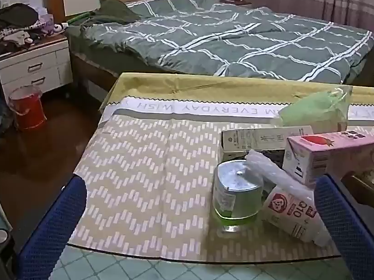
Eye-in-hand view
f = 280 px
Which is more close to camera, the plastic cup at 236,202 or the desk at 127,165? The plastic cup.
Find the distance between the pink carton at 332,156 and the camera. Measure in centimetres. Around 27.1 centimetres.
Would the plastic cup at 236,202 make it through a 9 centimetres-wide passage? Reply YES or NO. YES.
